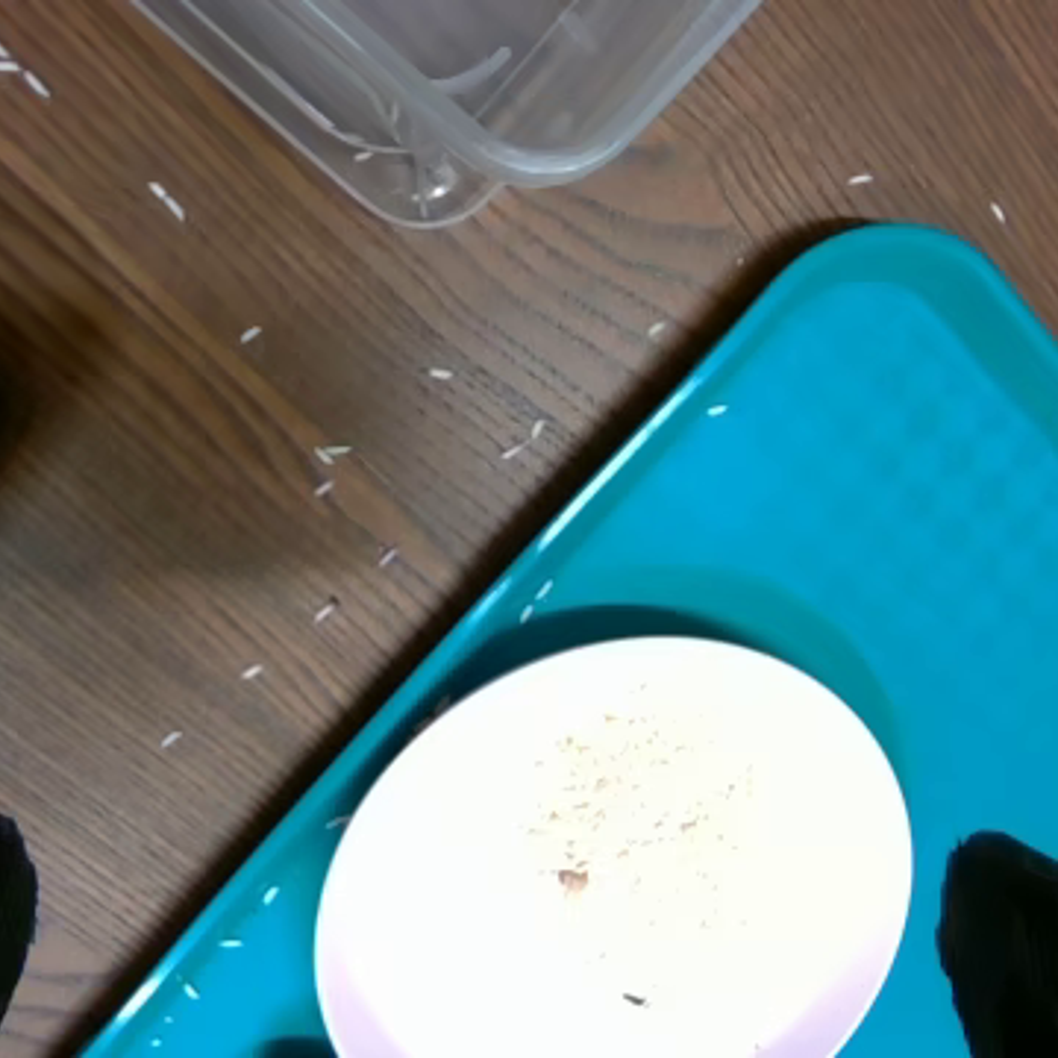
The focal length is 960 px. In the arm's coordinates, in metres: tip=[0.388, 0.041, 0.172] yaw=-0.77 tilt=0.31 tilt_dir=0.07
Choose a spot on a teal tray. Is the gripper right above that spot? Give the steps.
Teal tray: pixel (883, 509)
Going straight down, the gripper lands at: (351, 512)
Error right in the image ~ 0.161 m
Error up in the image ~ -0.004 m
Image right, in the arm's axes = (cos(yaw), sin(yaw)) = (cos(-0.77), sin(-0.77)) = (0.718, -0.696)
Image up, in the arm's axes = (-sin(yaw), cos(yaw)) = (0.696, 0.718)
Move = error right * image right + error up * image up = 0.161 * (0.718, -0.696) + (-0.004) * (0.696, 0.718) = (0.113, -0.115) m
Goal = tip + move = (0.388, 0.041) + (0.113, -0.115) = (0.501, -0.074) m
Distance to move = sqrt(0.113**2 + (-0.115)**2) = 0.161 m
Lined up (within 0.02 m)? 0.161 >= 0.02, so no
